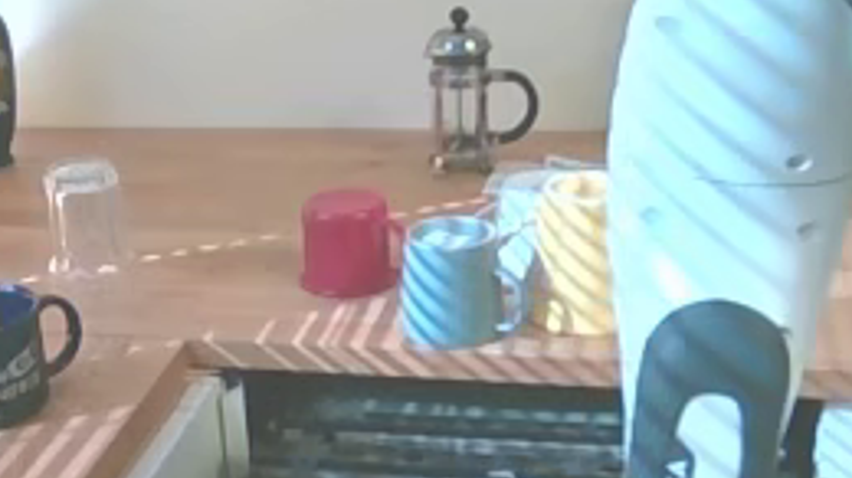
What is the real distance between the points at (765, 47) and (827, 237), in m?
0.093
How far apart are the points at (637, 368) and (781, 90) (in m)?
0.135
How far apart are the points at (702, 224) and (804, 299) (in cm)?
5.5
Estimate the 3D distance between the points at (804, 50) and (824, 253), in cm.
9.2
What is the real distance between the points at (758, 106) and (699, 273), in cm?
7.5
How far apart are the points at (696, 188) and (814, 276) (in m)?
0.066
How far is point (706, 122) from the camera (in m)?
0.559
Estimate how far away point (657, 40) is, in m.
0.572
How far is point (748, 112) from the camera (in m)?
0.551
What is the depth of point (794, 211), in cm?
56.3
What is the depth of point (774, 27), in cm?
54.0
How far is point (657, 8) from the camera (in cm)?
57.3
